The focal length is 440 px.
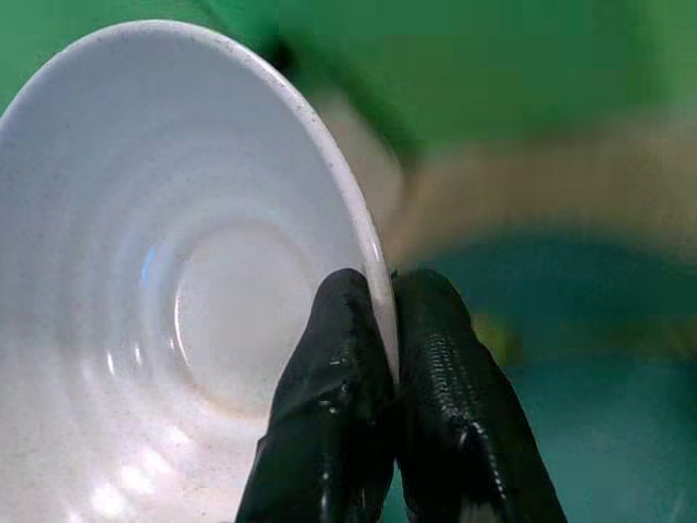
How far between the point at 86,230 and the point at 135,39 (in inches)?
2.92

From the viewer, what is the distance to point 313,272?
124 mm

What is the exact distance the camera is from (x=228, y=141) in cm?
12.7

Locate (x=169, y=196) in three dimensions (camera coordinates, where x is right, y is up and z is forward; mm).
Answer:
(-58, 20, 145)

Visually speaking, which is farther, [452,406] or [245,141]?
[245,141]

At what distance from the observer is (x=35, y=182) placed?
0.141 metres

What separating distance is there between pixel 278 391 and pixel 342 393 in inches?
0.54

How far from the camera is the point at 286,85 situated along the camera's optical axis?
0.086 metres

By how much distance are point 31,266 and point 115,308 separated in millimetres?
30

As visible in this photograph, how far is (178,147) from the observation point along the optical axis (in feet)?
0.445

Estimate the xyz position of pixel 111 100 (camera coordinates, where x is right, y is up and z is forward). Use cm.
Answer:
(-6.8, 4.5, 12.8)

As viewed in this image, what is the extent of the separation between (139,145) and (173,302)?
0.174ft

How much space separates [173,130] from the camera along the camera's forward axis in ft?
0.433

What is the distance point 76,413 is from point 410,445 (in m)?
0.140

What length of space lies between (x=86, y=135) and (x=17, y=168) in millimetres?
25

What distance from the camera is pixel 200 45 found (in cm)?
9.6

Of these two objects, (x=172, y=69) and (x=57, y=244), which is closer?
(x=172, y=69)

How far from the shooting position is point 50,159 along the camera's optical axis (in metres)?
0.139

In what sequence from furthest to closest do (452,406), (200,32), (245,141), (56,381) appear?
(56,381)
(245,141)
(200,32)
(452,406)

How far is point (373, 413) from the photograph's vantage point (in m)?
0.063

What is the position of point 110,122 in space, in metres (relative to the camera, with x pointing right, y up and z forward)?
(-0.072, 0.041, 0.134)

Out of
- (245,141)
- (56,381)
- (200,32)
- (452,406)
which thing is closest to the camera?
(452,406)
